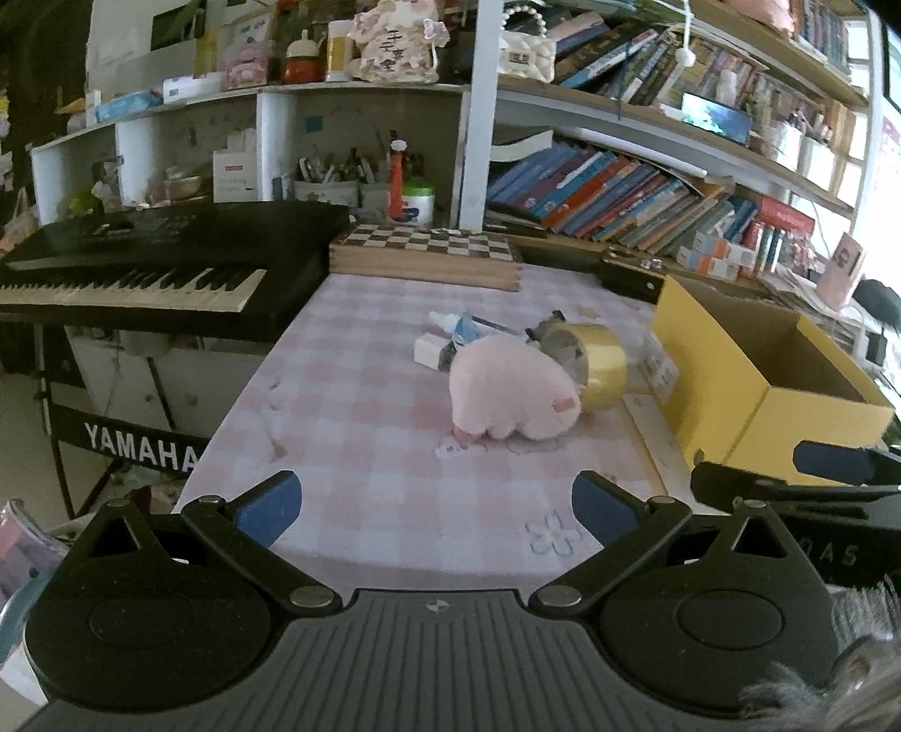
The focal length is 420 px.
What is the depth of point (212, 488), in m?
0.27
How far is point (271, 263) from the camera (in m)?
0.56
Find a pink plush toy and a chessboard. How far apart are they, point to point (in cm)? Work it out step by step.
Pink plush toy: pixel (508, 387), depth ≈ 31.8 cm
Chessboard: pixel (377, 250), depth ≈ 59.1 cm
Gap across the image ≈ 23.7 cm
Depth gap = 59.1 - 31.8 = 27.3 cm
Distance = √(gap across the image² + depth gap²) = √(23.7² + 27.3²) = 36.2 cm
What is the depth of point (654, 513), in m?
0.09
